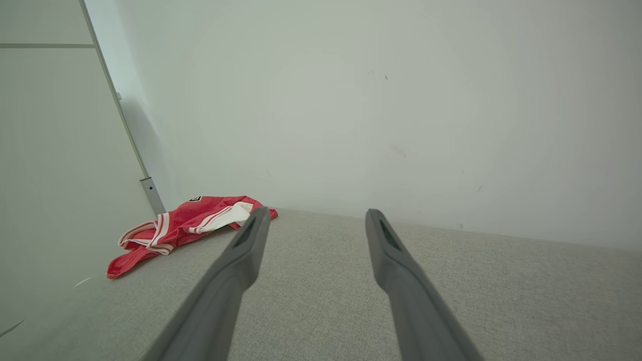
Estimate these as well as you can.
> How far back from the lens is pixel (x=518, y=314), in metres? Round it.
about 0.21 metres
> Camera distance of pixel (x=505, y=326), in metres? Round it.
about 0.20 metres
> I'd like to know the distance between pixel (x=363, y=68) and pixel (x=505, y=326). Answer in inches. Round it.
about 19 inches
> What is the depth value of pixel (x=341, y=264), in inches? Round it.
about 12 inches
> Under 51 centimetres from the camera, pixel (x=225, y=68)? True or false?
false
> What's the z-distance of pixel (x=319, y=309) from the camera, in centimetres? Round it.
about 25 centimetres
